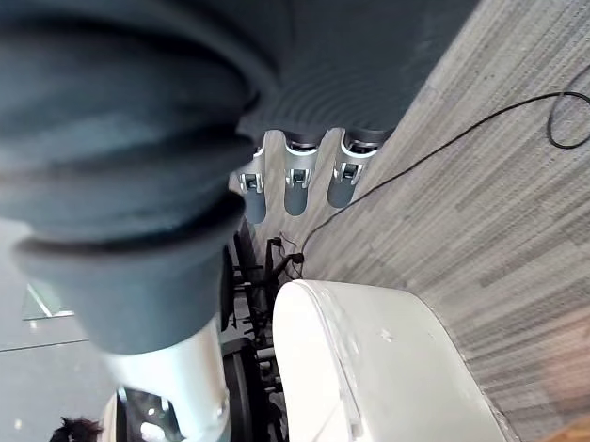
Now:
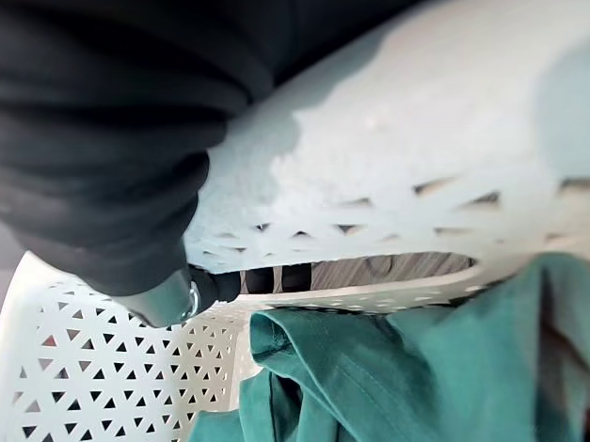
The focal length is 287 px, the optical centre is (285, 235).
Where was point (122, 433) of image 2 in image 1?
out of view
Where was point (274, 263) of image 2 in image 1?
out of view
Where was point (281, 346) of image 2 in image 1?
out of view
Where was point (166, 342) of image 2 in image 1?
out of view
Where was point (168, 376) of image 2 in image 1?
out of view
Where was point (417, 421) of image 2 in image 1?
out of view
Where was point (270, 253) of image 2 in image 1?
out of view
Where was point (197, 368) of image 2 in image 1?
out of view
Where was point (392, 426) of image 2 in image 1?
out of view
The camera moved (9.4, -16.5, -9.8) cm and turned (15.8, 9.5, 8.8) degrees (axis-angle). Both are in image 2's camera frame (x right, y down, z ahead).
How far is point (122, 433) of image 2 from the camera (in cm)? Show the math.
In image 1: out of view, so can't triangulate
Estimated depth: about 17.4 cm
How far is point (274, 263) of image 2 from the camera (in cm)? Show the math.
In image 1: out of view, so can't triangulate
Estimated depth: about 10.2 cm
